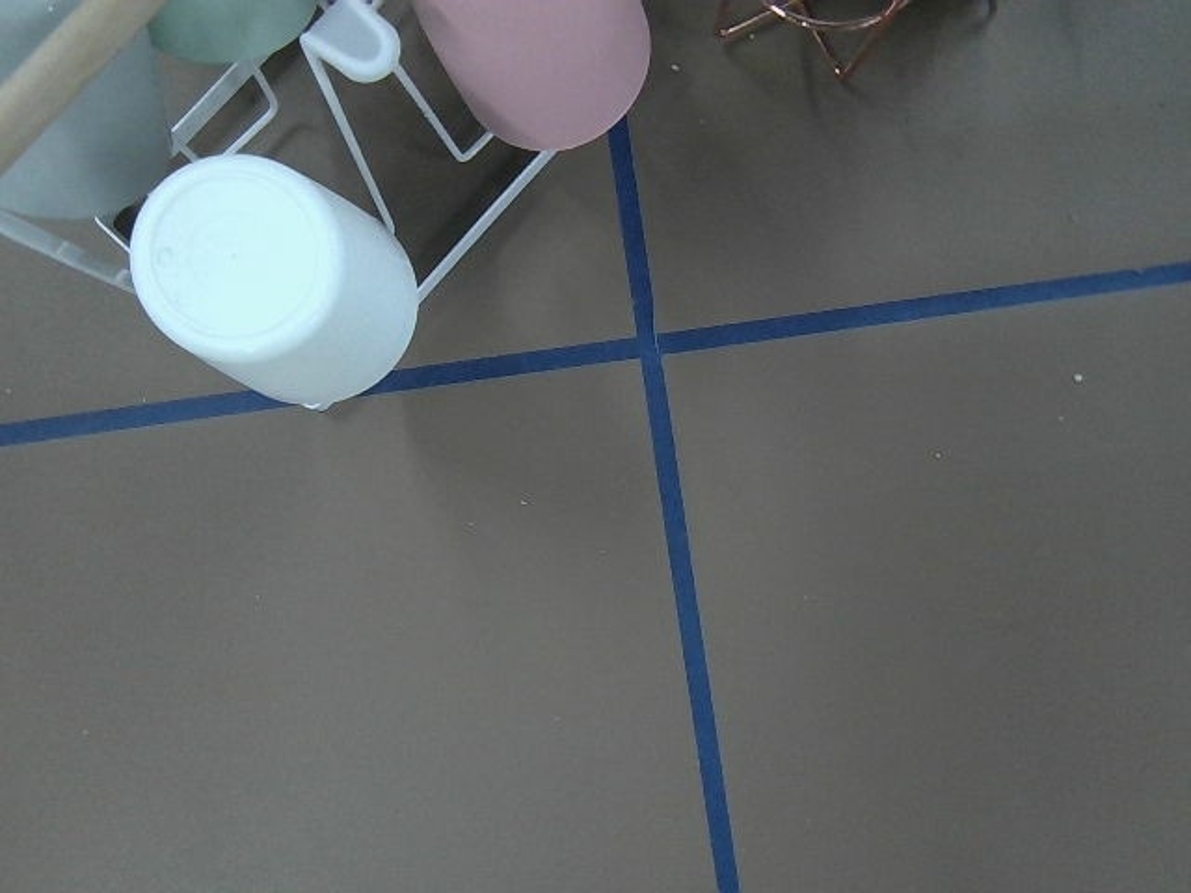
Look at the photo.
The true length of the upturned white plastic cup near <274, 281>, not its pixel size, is 0.091 m.
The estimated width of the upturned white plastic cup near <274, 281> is 0.060 m.
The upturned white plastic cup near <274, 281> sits 0.234 m from the camera.
